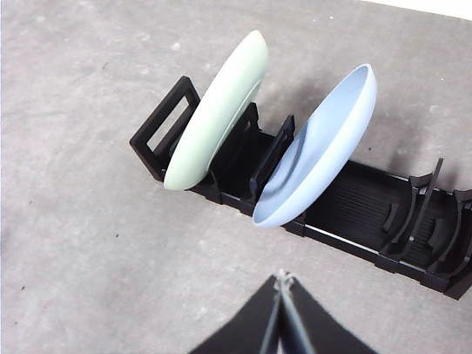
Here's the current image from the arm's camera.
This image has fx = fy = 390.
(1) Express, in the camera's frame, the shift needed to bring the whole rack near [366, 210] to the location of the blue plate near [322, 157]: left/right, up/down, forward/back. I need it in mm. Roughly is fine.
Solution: left by 66, up by 43, back by 152
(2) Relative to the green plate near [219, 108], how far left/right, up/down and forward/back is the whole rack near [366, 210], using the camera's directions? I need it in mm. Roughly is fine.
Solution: right by 152, down by 88, forward by 129
